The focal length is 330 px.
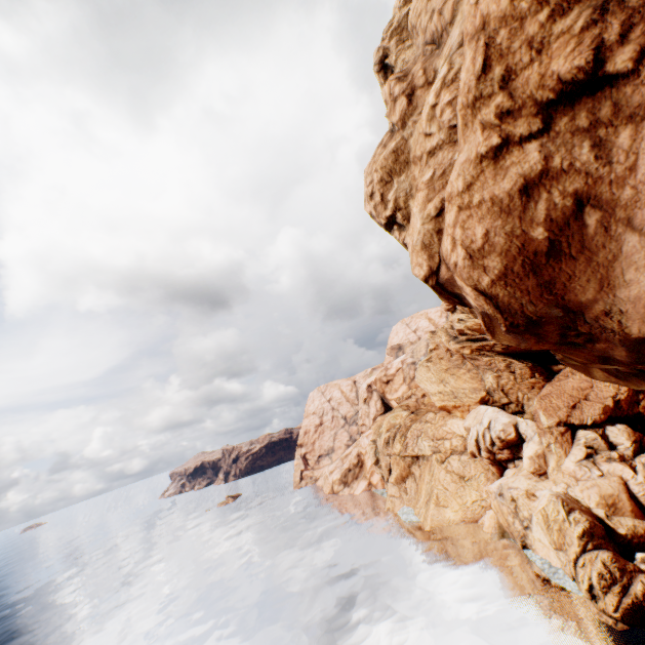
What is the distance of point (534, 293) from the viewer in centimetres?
639

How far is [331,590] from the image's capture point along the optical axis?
1632 inches

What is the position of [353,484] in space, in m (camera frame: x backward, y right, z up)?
(-79.35, 7.39, -39.16)

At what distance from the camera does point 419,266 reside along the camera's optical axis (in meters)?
8.92

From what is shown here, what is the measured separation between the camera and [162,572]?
2636 inches

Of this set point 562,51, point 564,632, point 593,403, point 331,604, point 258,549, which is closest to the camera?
point 562,51

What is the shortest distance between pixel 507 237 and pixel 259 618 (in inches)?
2065

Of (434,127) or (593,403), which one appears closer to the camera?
(434,127)

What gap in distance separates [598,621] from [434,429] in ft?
117

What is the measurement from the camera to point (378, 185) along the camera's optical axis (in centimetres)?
1169

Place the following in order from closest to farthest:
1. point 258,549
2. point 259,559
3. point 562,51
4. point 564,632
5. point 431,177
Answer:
point 562,51 → point 431,177 → point 564,632 → point 259,559 → point 258,549

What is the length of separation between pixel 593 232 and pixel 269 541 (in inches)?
2969

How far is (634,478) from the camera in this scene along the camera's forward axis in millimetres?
30285

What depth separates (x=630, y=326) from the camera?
568 cm

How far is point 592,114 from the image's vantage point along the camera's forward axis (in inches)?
201

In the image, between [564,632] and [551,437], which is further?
[551,437]

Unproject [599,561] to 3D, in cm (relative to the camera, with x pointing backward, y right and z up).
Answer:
(-2544, 2135, -1842)

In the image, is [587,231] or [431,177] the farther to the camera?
[431,177]

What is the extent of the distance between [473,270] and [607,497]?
117 ft

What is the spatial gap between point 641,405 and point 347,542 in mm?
43815

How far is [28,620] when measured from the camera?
65013mm

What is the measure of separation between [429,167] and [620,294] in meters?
5.39

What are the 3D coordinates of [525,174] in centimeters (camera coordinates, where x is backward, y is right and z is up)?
(-593, 364, 265)
